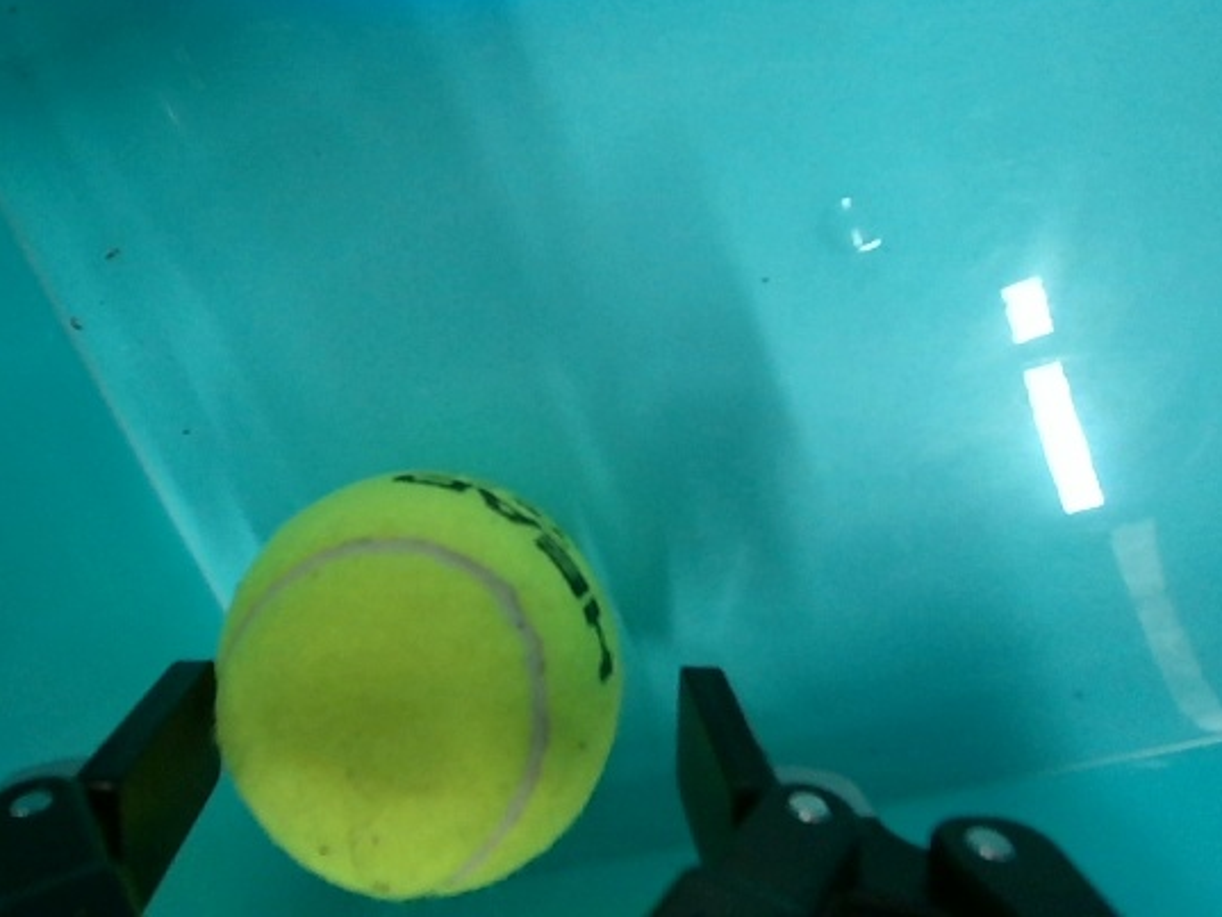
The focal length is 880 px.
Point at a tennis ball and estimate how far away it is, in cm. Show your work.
Position in the image: (419, 715)
Endpoints: (217, 686), (622, 686)
Size in pixels = 622 − 217 = 405 px
Actual size ≈ 6.3 cm
Depth = focal length × actual size ÷ size in pixels = 880 × 6.3 ÷ 405 = 13.7 cm
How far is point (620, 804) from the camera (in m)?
0.187
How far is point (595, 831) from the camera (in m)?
0.190
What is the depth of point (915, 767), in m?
0.171
